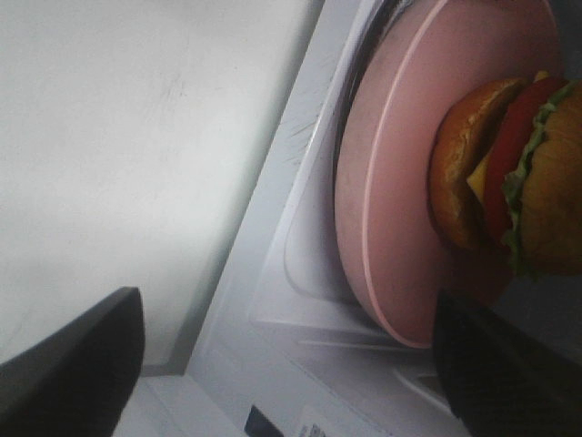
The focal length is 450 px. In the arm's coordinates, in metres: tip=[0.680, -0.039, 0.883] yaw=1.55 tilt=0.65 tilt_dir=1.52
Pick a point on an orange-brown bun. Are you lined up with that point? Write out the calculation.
Orange-brown bun: at (467, 131)
Spot straight below the gripper: (119, 184)
Offset right in the image ≈ 0.165 m
Offset up in the image ≈ 0.018 m
Image right, in the arm's axes = (cos(yaw), sin(yaw)) = (cos(1.55), sin(1.55)) = (0.021, 1.000)
Image up, in the arm's axes = (-sin(yaw), cos(yaw)) = (-1.000, 0.021)
Move = offset right * image right + offset up * image up = 0.165 * (0.021, 1.000) + 0.018 * (-1.000, 0.021) = (-0.015, 0.165) m
New position = tip + move = (0.680, -0.039) + (-0.015, 0.165) = (0.665, 0.126) m
Length of the move = sqrt((-0.015)^2 + 0.165^2) = 0.166 m
Lined up (within 0.02 m)? 0.166 >= 0.02, so no
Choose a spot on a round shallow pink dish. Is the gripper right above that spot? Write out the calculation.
Round shallow pink dish: at (446, 47)
Spot straight below the gripper: (119, 184)
Offset right in the image ≈ 0.170 m
Offset up in the image ≈ 0.060 m
Image right, in the arm's axes = (cos(yaw), sin(yaw)) = (cos(1.55), sin(1.55)) = (0.021, 1.000)
Image up, in the arm's axes = (-sin(yaw), cos(yaw)) = (-1.000, 0.021)
Move = offset right * image right + offset up * image up = 0.170 * (0.021, 1.000) + 0.060 * (-1.000, 0.021) = (-0.056, 0.171) m
New position = tip + move = (0.680, -0.039) + (-0.056, 0.171) = (0.624, 0.132) m
Length of the move = sqrt((-0.056)^2 + 0.171^2) = 0.180 m
Lined up (within 0.02 m)? 0.180 >= 0.02, so no
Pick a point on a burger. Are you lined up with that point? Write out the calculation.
Burger: at (506, 170)
Spot straight below the gripper: (119, 184)
Offset right in the image ≈ 0.159 m
Offset up in the image ≈ 0.004 m
Image right, in the arm's axes = (cos(yaw), sin(yaw)) = (cos(1.55), sin(1.55)) = (0.021, 1.000)
Image up, in the arm's axes = (-sin(yaw), cos(yaw)) = (-1.000, 0.021)
Move = offset right * image right + offset up * image up = 0.159 * (0.021, 1.000) + 0.004 * (-1.000, 0.021) = (-0.001, 0.159) m
New position = tip + move = (0.680, -0.039) + (-0.001, 0.159) = (0.679, 0.120) m
Length of the move = sqrt((-0.001)^2 + 0.159^2) = 0.159 m
Lined up (within 0.02 m)? 0.159 >= 0.02, so no
